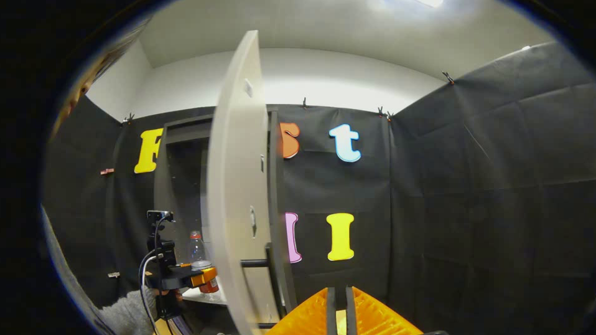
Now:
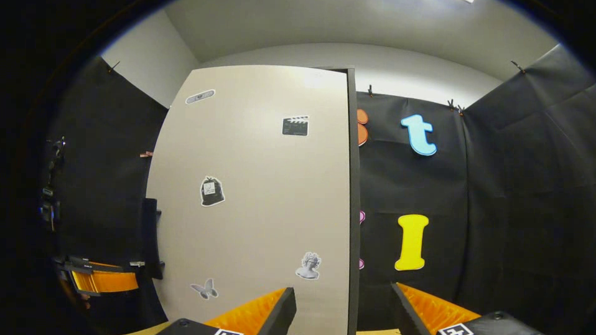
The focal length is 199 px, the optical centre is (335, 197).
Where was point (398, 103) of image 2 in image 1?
[329, 114]
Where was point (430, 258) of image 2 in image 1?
[358, 249]
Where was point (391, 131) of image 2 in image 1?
[319, 142]
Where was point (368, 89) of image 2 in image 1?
[303, 102]
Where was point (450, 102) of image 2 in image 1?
[380, 109]
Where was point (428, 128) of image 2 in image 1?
[354, 136]
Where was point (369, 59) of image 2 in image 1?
[310, 65]
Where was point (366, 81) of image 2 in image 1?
[301, 93]
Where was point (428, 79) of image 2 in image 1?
[362, 87]
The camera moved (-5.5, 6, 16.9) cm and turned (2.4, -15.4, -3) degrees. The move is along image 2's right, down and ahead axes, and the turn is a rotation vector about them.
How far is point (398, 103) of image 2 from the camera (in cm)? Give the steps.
Match in image 1: (329, 114)
Lens distortion: too large to triangulate
Depth ~ 96.4 cm
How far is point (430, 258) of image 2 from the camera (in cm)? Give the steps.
Match in image 1: (358, 249)
Lens distortion: too large to triangulate
Depth ~ 82.0 cm
